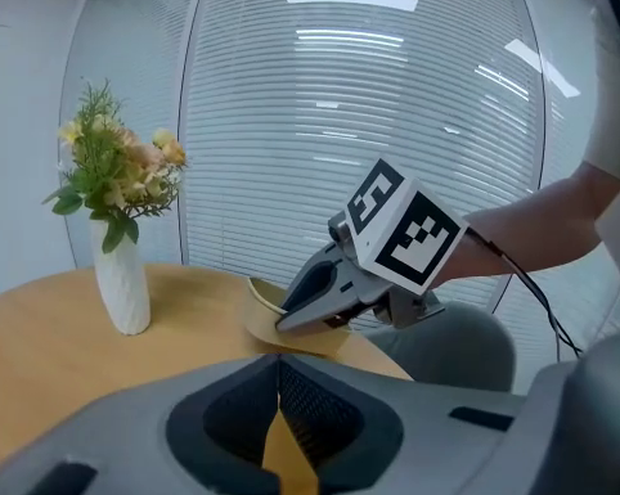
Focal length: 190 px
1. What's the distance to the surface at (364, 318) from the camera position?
approximately 592 mm
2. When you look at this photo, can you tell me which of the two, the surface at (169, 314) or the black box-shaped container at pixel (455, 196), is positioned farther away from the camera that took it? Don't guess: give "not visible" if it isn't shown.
not visible
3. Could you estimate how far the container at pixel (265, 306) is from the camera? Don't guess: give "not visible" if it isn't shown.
approximately 198 mm
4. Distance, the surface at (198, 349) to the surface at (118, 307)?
approximately 133 mm
